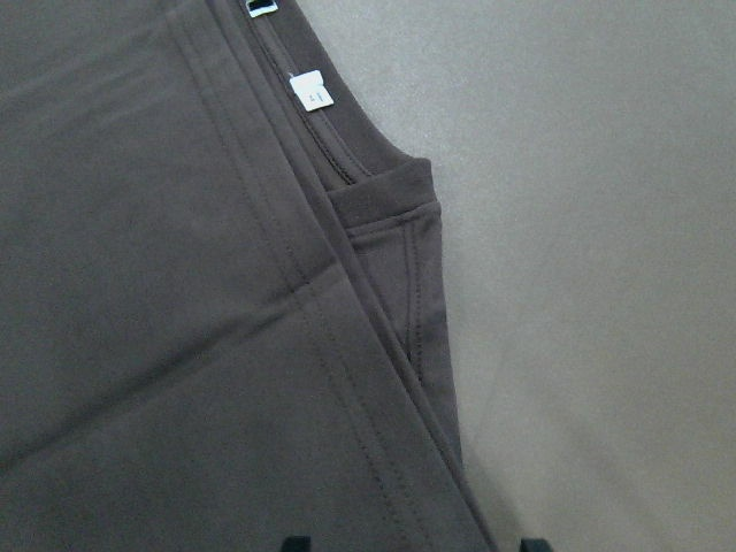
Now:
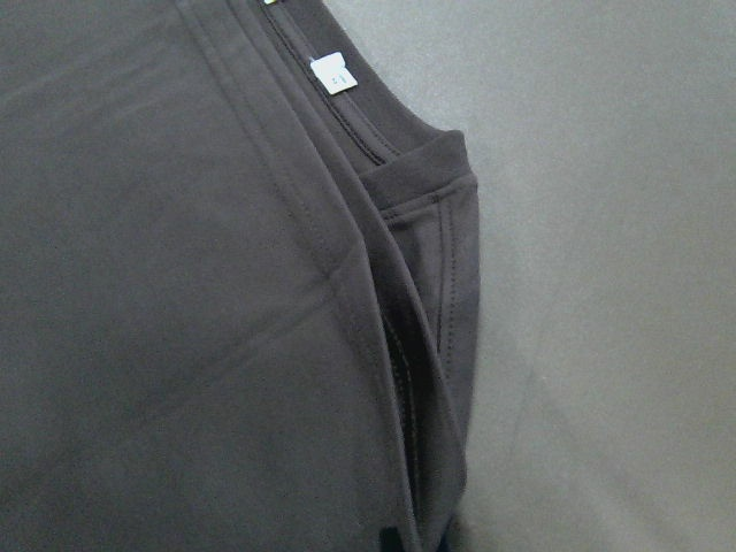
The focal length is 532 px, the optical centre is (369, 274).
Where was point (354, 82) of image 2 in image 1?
[331, 101]
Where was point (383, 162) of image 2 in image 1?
[353, 182]
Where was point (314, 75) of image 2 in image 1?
[292, 91]
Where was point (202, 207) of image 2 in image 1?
[178, 215]
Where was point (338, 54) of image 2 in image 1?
[317, 72]
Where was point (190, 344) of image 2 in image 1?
[157, 350]
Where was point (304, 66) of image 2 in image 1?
[283, 80]
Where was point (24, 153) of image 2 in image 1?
[10, 154]
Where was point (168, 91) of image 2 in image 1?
[153, 99]
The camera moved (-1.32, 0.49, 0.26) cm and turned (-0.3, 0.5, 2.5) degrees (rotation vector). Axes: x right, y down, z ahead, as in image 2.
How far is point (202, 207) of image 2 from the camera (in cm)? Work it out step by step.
In image 1: (178, 215)
Lens distortion: small
With the camera's turn undone = (178, 215) rotated by (0.3, -0.5, -2.5) degrees = (170, 221)
Parallax in x = 170 − 202 = -32 px
Pixels from centre = 170 − 369 = -199 px
Depth = (focal length × move right − pixels from centre × move ahead) / parallax = (532 × (-1.32) − (-199) × 0.26) / (-32) = (-702.24 − (-51.74)) / (-32) = -650.5 / (-32) = 20.3 cm
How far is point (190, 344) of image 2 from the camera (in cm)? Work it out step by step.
In image 1: (157, 350)
Lens distortion: small
With the camera's turn undone = (157, 350) rotated by (0.3, -0.5, -2.5) degrees = (155, 357)
Parallax in x = 155 − 190 = -35 px
Pixels from centre = 155 − 369 = -214 px
Depth = (focal length × move right − pixels from centre × move ahead) / parallax = (532 × (-1.32) − (-214) × 0.26) / (-35) = (-702.24 − (-55.64)) / (-35) = -646.6 / (-35) = 18.5 cm
